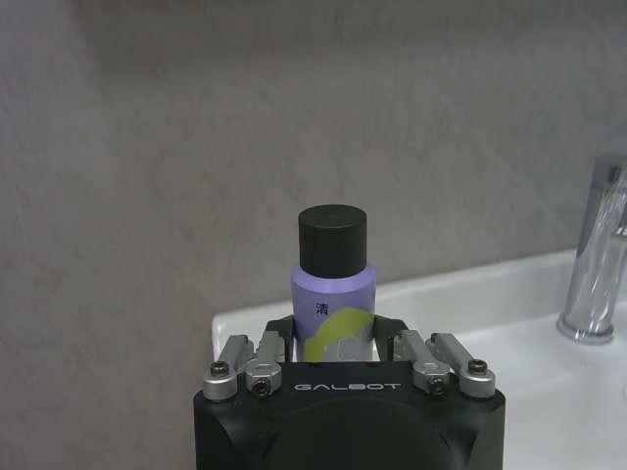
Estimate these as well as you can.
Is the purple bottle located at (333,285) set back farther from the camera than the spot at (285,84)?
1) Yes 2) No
2)
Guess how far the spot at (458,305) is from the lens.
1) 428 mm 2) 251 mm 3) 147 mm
1)
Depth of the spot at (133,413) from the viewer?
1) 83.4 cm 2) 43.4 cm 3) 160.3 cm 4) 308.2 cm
2)
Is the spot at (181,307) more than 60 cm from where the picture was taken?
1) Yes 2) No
2)
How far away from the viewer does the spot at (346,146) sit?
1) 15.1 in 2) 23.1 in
1)
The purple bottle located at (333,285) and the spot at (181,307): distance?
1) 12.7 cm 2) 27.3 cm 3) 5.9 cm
2)
